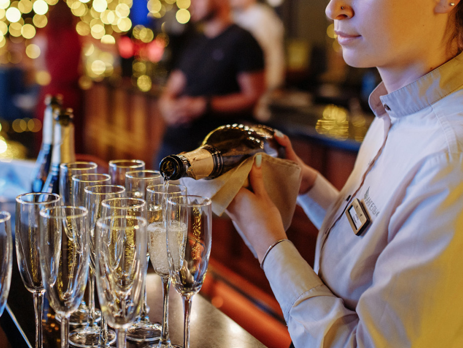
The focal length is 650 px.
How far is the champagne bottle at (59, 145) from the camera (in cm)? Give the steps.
Edge pixels: (70, 108), (54, 193)
True size: about 21.6 cm
Size in pixels = sqrt((70 - 54)^2 + (193 - 108)^2) = 86 px
Distance = focal length * true size / size in pixels = 650 * 21.6 / 86 = 163.3 cm
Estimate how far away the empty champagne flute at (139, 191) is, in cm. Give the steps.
Edge pixels: (143, 170), (143, 341)
True size: about 33.1 cm
Size in pixels = 341 - 170 = 171 px
Distance = focal length * true size / size in pixels = 650 * 33.1 / 171 = 125.8 cm
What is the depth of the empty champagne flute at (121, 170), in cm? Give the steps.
Edge pixels: (108, 168), (144, 168)
True size: about 7.8 cm
Size in pixels = 144 - 108 = 36 px
Distance = focal length * true size / size in pixels = 650 * 7.8 / 36 = 140.8 cm
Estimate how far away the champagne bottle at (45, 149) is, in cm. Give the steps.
Edge pixels: (54, 95), (39, 191)
True size: about 26.2 cm
Size in pixels = sqrt((54 - 39)^2 + (191 - 95)^2) = 97 px
Distance = focal length * true size / size in pixels = 650 * 26.2 / 97 = 175.6 cm
